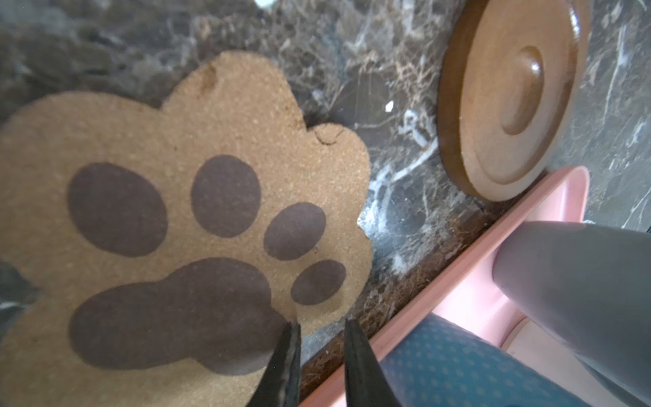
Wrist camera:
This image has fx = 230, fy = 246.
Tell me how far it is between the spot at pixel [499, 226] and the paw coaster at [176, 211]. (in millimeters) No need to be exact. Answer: 174
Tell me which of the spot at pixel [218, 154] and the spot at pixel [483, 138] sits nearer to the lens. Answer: spot at pixel [218, 154]
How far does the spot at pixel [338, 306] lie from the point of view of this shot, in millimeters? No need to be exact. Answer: 106
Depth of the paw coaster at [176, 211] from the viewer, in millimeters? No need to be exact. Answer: 65
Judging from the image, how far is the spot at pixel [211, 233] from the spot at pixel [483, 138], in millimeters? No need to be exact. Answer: 129
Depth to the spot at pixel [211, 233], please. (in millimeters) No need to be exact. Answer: 71
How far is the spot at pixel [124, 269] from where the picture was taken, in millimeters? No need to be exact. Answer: 63
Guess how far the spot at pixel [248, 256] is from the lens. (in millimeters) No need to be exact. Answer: 78
